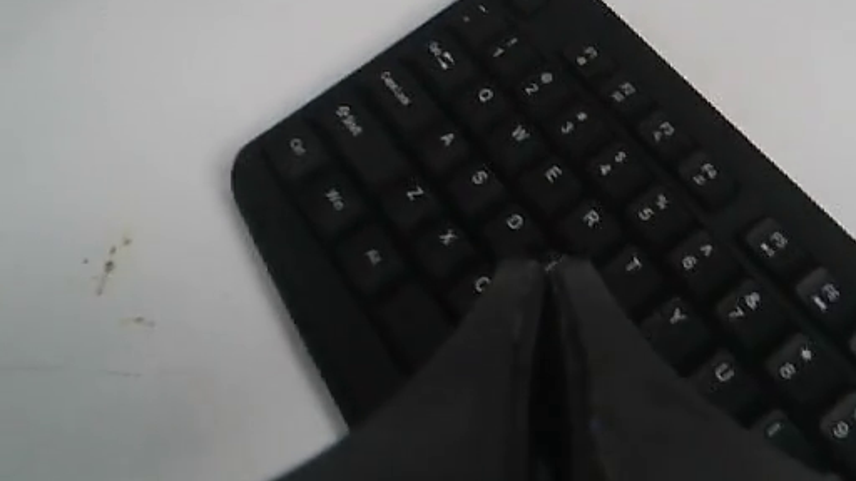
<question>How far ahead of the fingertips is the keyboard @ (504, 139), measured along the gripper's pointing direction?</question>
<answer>5.7 in.</answer>
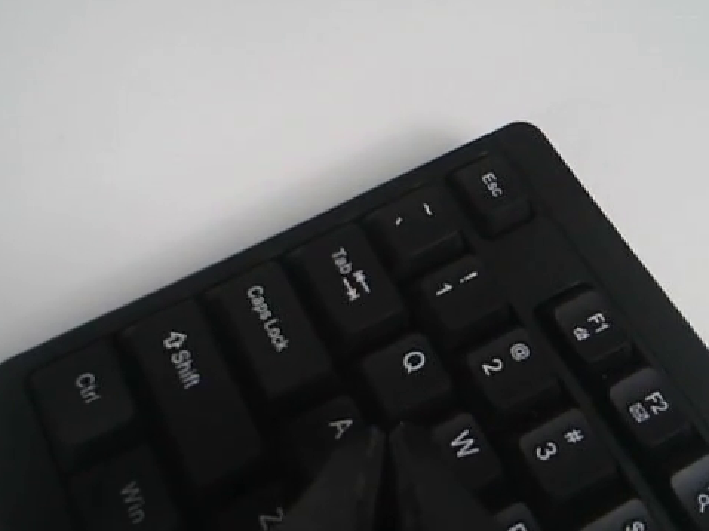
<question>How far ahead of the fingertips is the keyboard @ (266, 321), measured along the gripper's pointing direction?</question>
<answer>1.5 in.</answer>
